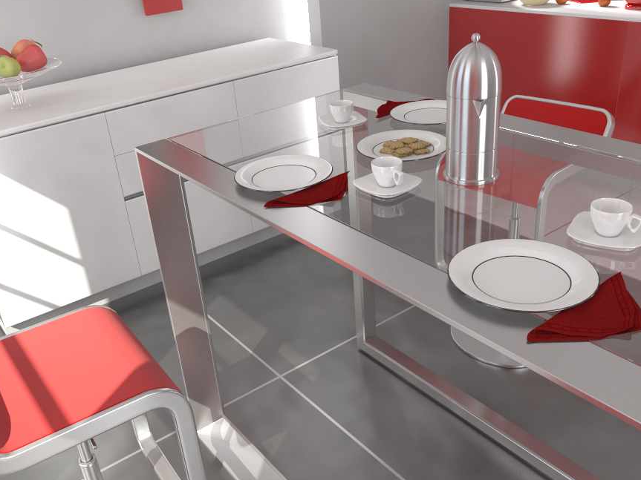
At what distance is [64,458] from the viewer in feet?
6.91

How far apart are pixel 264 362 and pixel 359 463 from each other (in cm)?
62

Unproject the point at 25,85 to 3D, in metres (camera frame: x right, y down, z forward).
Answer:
(-1.37, -0.72, 3.03)

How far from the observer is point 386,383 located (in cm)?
233

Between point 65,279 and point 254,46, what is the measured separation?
157 centimetres

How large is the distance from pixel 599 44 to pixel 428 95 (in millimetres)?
1146

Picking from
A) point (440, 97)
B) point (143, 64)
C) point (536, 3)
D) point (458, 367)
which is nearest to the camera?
point (458, 367)

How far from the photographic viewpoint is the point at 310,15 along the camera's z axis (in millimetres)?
3733

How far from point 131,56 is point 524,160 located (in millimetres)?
2448

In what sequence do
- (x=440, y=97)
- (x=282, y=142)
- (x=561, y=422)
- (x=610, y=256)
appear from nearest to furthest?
1. (x=610, y=256)
2. (x=282, y=142)
3. (x=561, y=422)
4. (x=440, y=97)

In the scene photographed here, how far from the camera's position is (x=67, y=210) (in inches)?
104

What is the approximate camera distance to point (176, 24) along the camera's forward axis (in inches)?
133

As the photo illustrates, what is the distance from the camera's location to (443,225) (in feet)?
3.88

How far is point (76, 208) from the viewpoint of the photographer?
2.67m

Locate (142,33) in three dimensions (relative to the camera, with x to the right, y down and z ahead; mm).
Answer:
(-896, -1041, 3293)

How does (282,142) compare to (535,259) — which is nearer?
(535,259)

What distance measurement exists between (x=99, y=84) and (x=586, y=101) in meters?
2.59

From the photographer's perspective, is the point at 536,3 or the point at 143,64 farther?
the point at 536,3

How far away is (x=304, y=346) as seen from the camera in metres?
2.56

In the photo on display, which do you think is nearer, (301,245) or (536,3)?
(301,245)

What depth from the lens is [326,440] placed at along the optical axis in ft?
6.91

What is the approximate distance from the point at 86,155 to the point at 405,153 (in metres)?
1.60

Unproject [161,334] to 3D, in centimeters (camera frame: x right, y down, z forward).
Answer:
(-66, 39, 270)
